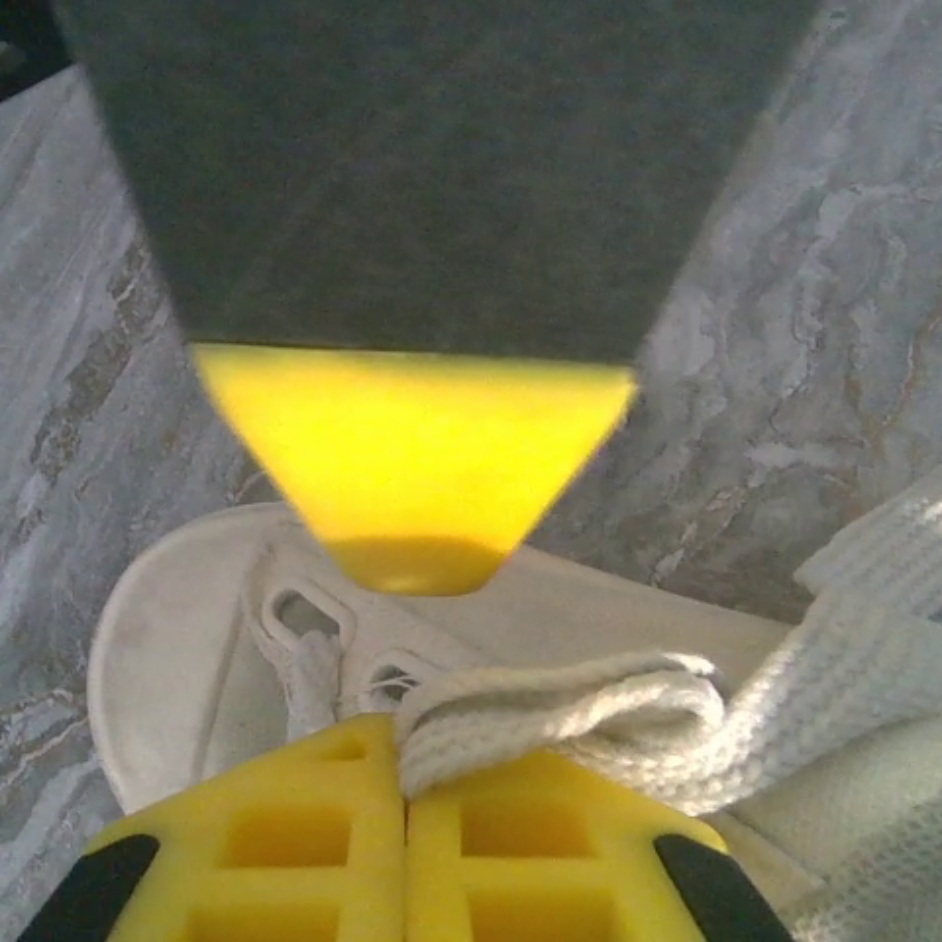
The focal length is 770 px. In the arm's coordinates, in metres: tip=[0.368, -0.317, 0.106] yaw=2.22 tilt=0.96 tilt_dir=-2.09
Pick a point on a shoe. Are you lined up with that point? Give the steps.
Shoe: at (842, 740)
Where the gripper would land if lowered vertically: (602, 778)
Gap right in the image ≈ 0.046 m
Gap up in the image ≈ 0.003 m
Image right, in the arm's axes = (cos(yaw), sin(yaw)) = (cos(2.22), sin(2.22)) = (-0.605, 0.797)
Image up, in the arm's axes = (-sin(yaw), cos(yaw)) = (-0.797, -0.605)
Move = gap right × image right + gap up × image up = 0.046 × (-0.605, 0.797) + 0.003 × (-0.797, -0.605) = (-0.030, 0.035) m
New position = tip + move = (0.368, -0.317) + (-0.030, 0.035) = (0.338, -0.282) m
Length of the move = √((-0.030)² + 0.035²) = 0.046 m
Lined up (within 0.02 m)? 0.046 ≥ 0.02, so no
